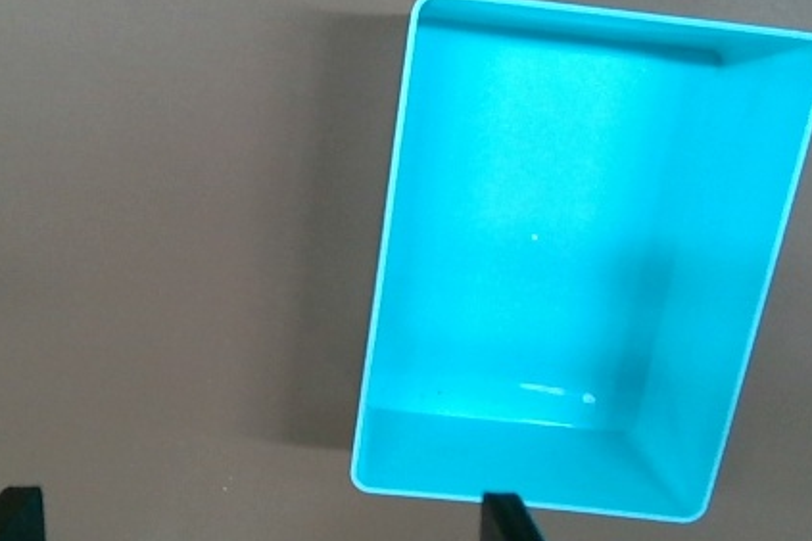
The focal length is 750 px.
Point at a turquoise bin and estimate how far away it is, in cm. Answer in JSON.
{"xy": [584, 256], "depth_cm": 55.4}
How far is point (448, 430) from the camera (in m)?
0.566
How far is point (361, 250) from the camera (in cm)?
55.7
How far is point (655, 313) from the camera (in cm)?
56.2
